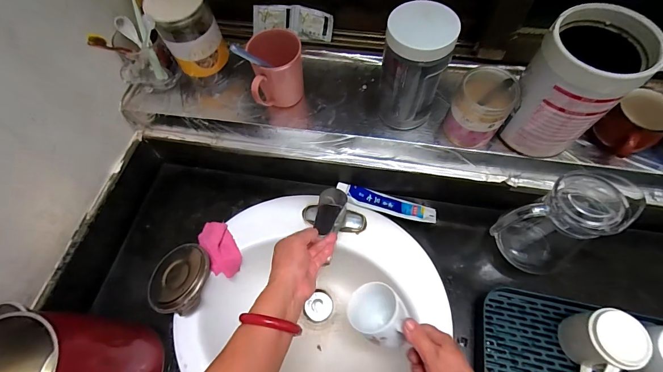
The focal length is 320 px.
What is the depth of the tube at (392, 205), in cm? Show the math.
Endpoints: (336, 188), (436, 218)
Real size ≈ 21.8 cm
Size in the image = sqrt((436 - 336)^2 + (218 - 188)^2) = 104 px
Depth = focal length * real size / size in the image = 320 * 21.8 / 104 = 67.1 cm
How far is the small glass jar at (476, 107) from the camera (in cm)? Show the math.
Endpoints: (503, 69), (457, 146)
Real size ≈ 14.6 cm
Size in the image = sqrt((503 - 457)^2 + (146 - 69)^2) = 90 px
Depth = focal length * real size / size in the image = 320 * 14.6 / 90 = 51.9 cm
